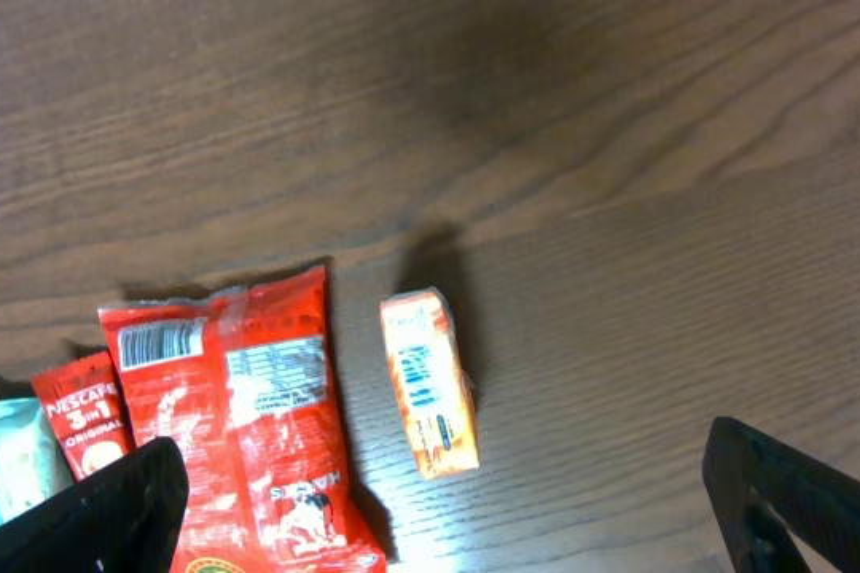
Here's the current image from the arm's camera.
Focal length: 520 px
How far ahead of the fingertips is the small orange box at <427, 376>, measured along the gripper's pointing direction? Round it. Around 10 cm
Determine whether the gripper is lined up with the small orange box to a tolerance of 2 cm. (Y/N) N
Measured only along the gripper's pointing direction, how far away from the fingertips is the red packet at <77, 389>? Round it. Around 13 cm
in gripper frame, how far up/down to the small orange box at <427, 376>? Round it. 5 cm down
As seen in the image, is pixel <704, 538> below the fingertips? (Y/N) Y
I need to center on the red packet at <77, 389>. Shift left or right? Left
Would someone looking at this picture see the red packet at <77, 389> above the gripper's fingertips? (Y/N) Y
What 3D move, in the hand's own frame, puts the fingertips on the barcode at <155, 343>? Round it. 13 cm left, 5 cm down, 13 cm forward
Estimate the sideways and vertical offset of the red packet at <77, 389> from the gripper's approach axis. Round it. 17 cm left, 8 cm down
